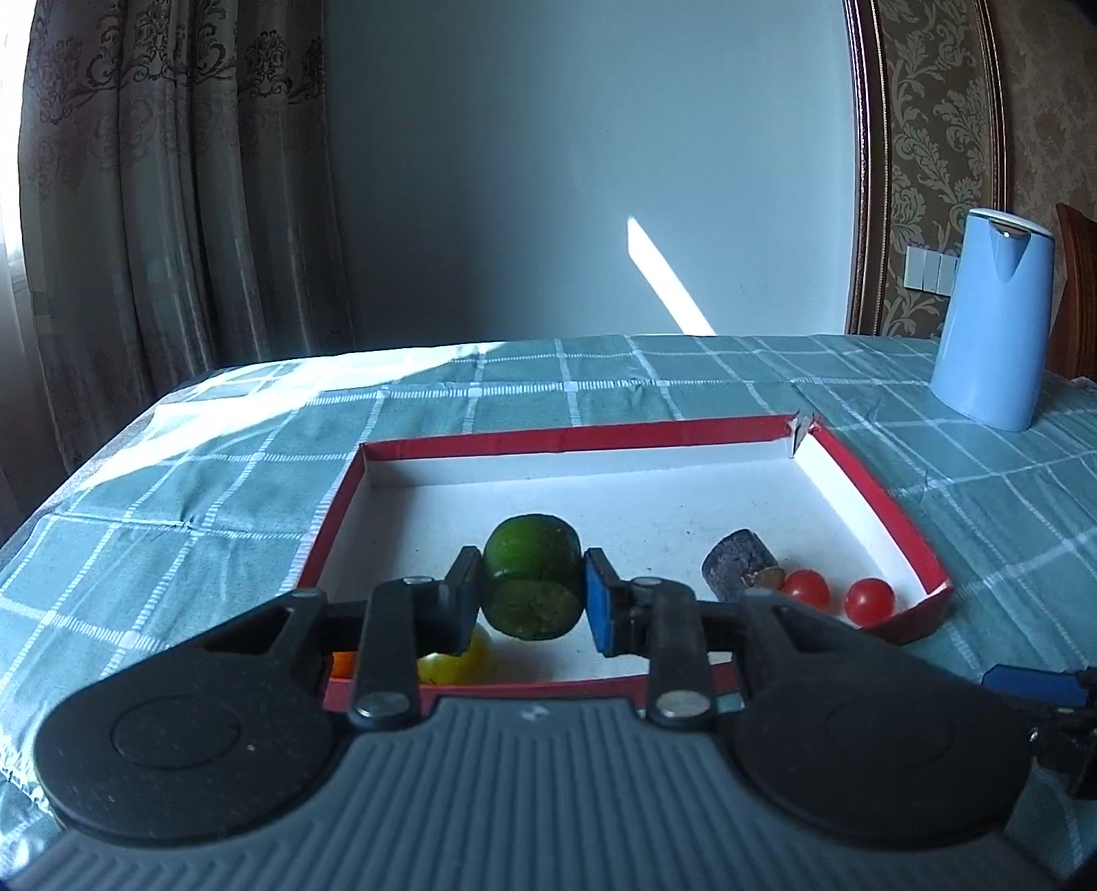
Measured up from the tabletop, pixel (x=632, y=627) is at 11 centimeters.
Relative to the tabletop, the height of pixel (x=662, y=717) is 13 centimeters.
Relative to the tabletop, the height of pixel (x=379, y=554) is 0 centimeters.
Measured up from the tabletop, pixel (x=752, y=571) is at 3 centimeters.
